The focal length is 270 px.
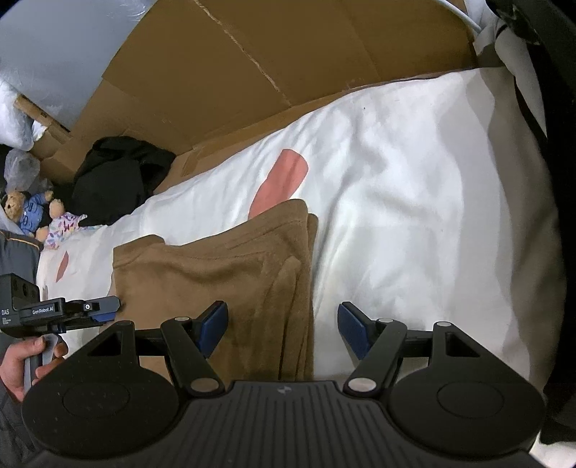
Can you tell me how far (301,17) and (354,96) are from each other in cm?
9.8

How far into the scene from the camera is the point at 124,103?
1.133ft

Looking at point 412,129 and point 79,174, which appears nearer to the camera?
point 412,129

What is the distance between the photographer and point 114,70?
270 mm

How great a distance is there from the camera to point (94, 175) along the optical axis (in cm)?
43.3

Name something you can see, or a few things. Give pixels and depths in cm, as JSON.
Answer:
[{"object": "white cotton bed cover", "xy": [413, 201], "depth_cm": 15.2}, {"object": "crumpled black garment", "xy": [119, 176], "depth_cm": 43.0}]

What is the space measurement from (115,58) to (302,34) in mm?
263

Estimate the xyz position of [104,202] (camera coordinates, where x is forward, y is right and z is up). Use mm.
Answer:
(438, -358, 82)

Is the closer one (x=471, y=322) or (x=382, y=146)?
(x=471, y=322)

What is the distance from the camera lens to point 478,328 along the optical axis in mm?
107

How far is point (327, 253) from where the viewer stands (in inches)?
6.84

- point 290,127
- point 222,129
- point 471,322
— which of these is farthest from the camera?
point 222,129

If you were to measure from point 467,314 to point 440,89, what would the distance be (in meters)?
0.17

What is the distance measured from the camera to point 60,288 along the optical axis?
46.2 cm

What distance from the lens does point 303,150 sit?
225 mm

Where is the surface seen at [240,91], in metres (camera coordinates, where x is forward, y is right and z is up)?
(0.297, -0.057, 0.194)

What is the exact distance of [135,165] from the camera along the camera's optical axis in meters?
0.43

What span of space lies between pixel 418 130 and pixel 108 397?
214mm
